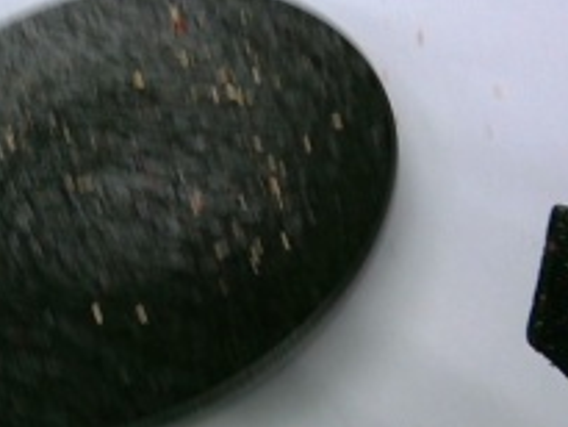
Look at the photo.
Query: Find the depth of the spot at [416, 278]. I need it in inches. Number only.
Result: 7.6
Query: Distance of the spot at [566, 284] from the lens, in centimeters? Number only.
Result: 9.1
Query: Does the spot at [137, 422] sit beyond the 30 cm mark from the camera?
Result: no
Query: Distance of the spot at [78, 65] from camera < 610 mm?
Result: yes
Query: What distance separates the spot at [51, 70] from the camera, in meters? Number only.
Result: 0.252
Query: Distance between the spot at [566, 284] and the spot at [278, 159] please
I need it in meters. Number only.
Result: 0.129
